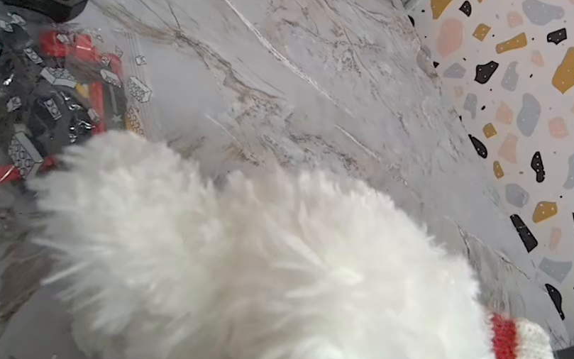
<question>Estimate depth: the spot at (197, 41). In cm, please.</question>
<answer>44.3 cm</answer>
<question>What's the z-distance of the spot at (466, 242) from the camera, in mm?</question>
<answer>558 mm</answer>
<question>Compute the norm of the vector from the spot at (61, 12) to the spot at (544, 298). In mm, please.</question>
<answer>617 mm</answer>
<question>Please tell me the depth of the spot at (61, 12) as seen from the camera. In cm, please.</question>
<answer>33.7 cm</answer>
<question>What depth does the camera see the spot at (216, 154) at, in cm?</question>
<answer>39.5 cm</answer>
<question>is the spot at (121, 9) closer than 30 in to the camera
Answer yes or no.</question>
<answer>yes</answer>
